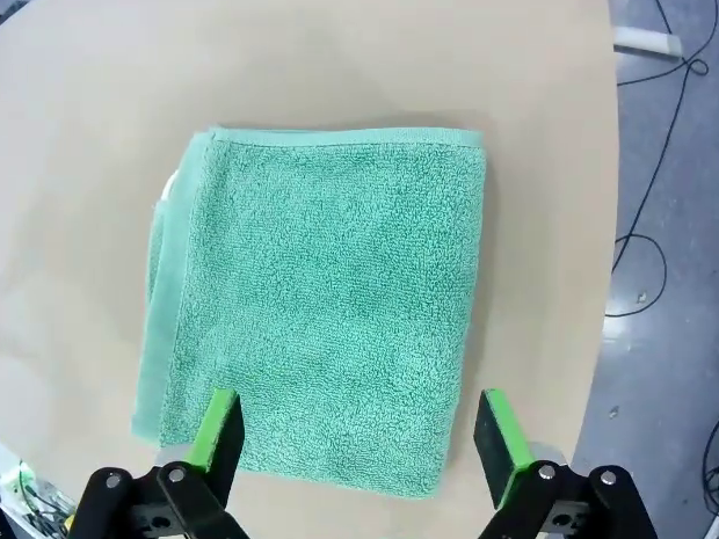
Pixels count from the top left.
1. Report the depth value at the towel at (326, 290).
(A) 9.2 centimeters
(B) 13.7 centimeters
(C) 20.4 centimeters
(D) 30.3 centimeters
(C)
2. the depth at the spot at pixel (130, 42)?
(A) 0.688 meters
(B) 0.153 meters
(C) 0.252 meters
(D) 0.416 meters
(C)
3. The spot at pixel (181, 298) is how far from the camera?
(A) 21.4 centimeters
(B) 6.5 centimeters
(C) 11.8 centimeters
(A)
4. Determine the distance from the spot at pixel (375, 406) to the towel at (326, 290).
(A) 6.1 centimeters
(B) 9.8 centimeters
(A)
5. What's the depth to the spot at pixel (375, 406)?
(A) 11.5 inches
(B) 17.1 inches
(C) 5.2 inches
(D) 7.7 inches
(D)
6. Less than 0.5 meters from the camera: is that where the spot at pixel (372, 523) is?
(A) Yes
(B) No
(A)
